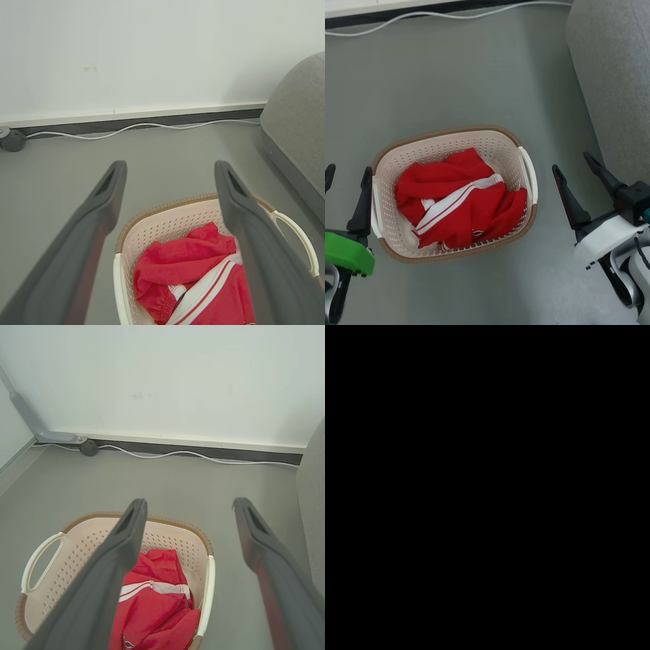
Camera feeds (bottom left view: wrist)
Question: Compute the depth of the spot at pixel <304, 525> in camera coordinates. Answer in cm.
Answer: Around 35 centimetres.

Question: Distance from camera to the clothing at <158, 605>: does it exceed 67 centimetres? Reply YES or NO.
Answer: NO.

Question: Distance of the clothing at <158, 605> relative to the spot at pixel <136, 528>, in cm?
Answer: ~27 centimetres

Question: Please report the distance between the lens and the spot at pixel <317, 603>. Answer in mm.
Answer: 57 millimetres from the camera.

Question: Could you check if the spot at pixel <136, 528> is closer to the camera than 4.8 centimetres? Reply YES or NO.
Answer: NO.

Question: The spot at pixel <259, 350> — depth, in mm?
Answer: About 426 millimetres from the camera.

